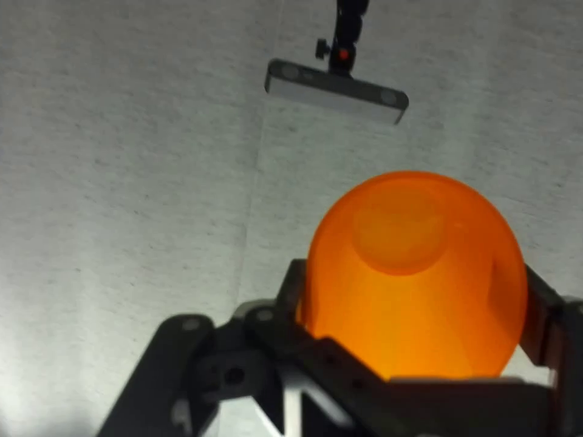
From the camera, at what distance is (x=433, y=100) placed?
0.952 m

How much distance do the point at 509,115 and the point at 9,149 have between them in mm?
1160

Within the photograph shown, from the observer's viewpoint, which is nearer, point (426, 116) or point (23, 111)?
point (426, 116)

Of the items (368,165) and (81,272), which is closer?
(368,165)

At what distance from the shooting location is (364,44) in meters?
0.942

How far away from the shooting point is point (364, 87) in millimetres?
545

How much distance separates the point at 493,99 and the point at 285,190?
0.500 metres

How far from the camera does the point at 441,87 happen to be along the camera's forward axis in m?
0.943

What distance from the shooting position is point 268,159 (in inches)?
40.76

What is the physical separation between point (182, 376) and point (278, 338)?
0.079ft

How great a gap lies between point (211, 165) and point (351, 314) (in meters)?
0.946

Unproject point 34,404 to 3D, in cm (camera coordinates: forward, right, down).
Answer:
(135.6, -75.5, 54.9)

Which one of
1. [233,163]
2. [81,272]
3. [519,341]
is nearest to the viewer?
[519,341]

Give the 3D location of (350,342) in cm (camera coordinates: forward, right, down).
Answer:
(14.6, 2.0, 4.1)

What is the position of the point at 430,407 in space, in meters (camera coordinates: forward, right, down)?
(0.084, 0.027, 0.036)

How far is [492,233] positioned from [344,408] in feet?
0.296

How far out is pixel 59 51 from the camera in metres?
1.023

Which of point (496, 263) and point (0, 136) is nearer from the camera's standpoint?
point (496, 263)

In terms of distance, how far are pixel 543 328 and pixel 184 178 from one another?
3.311ft

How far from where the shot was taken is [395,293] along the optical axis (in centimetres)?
15.0

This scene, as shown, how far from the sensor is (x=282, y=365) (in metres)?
0.105

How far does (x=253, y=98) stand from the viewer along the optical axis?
1001mm

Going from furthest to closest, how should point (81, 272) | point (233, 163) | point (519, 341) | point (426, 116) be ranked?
point (81, 272) > point (233, 163) > point (426, 116) > point (519, 341)
